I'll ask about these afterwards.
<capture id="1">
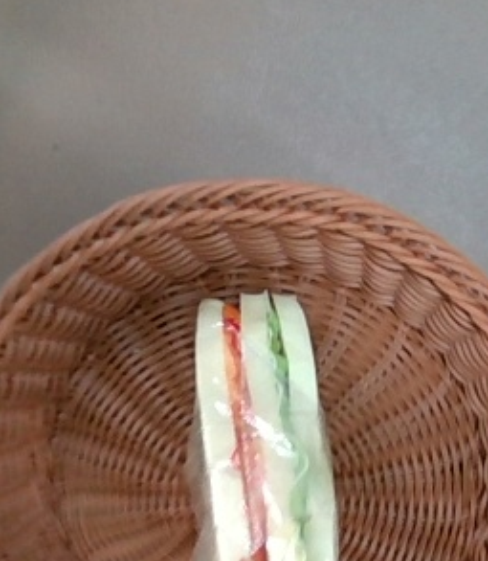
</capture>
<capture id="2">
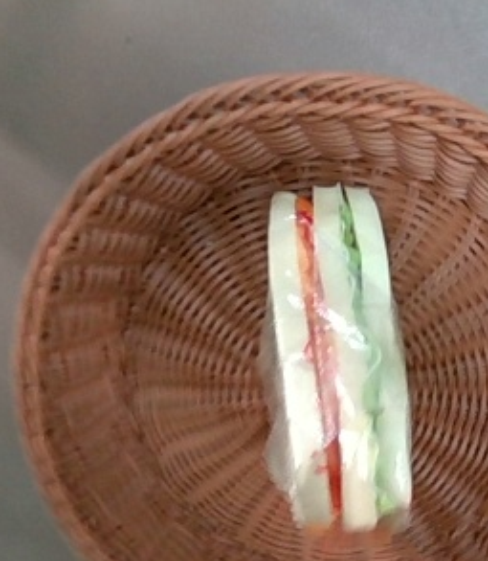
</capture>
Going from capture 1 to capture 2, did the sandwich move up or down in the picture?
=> Up.
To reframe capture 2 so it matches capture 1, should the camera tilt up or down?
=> Up.
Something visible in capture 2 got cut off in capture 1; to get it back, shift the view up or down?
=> Down.
